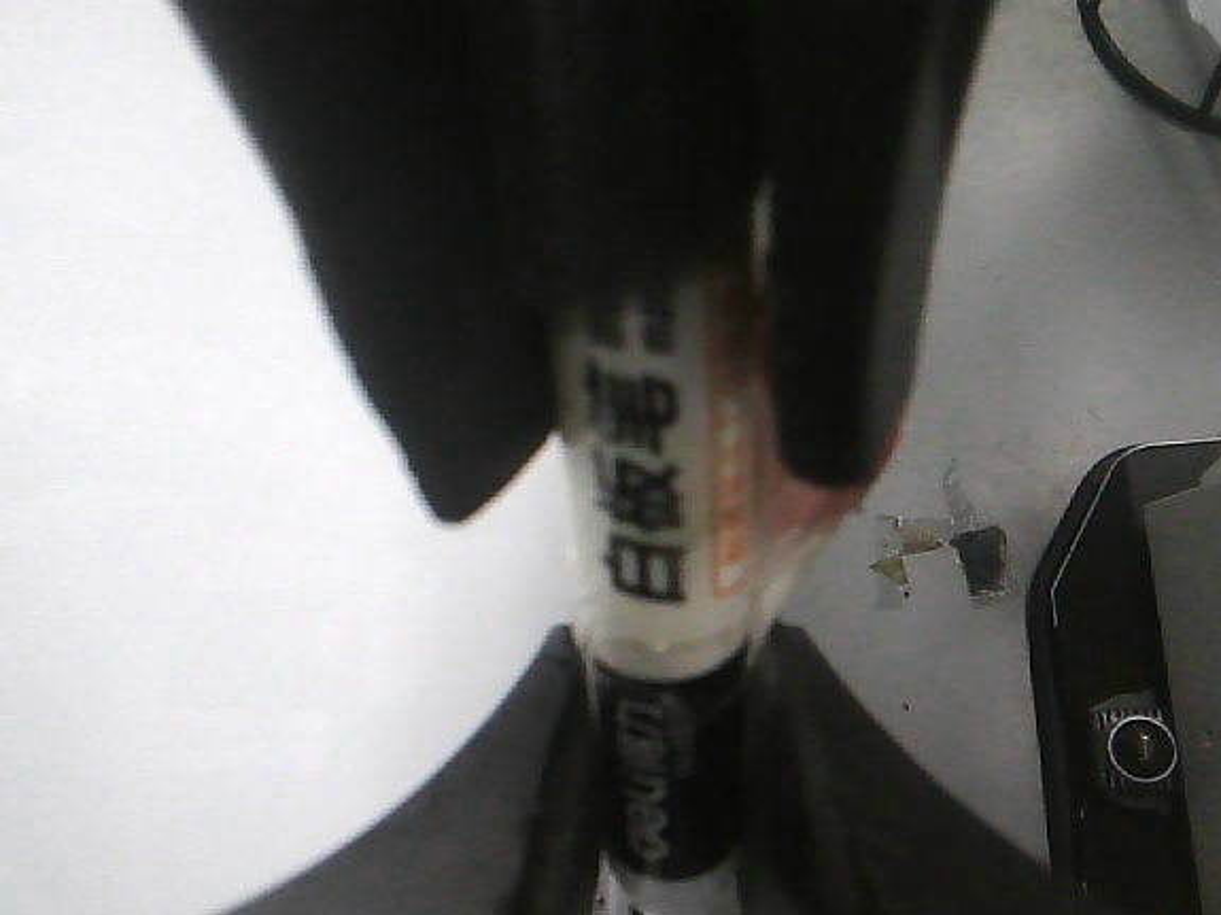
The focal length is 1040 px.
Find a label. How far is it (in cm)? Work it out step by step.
Pixel: (672, 733)
Opposite edges: (607, 770), (739, 761)
Apparent span = √((739 - 607)² + (770 - 761)²) = 132 px
Real span ≈ 1.3 cm
Depth = focal length × real span / apparent span = 1040 × 1.3 / 132 = 10.2 cm
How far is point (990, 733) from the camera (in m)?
1.049
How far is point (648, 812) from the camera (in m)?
0.100
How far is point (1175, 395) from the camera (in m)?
1.160
